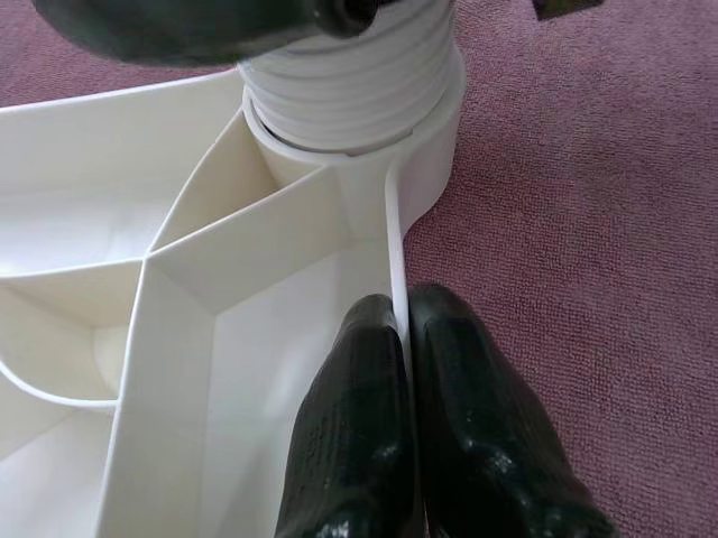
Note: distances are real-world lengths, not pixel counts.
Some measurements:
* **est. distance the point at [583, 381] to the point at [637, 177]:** 6.2 centimetres
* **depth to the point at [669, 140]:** 13.2 centimetres
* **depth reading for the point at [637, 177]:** 12.8 centimetres
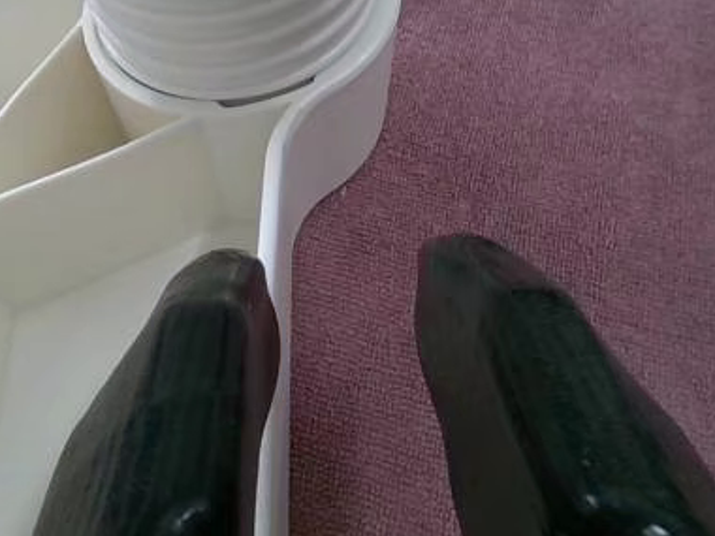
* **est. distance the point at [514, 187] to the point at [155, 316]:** 7.1 centimetres
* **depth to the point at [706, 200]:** 13.4 centimetres
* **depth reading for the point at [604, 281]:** 11.5 centimetres
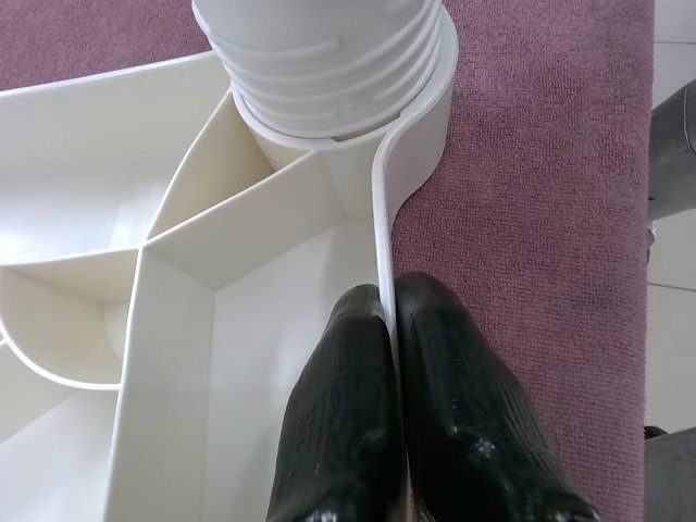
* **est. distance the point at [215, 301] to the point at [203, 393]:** 3.0 centimetres
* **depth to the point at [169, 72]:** 16.1 centimetres
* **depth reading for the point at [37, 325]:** 14.0 centimetres
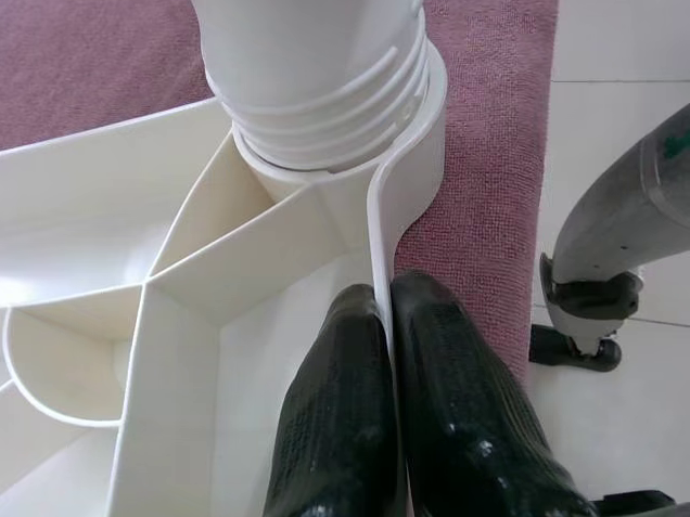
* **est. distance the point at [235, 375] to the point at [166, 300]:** 3.4 centimetres
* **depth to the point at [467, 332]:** 6.7 centimetres
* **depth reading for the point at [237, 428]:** 13.8 centimetres
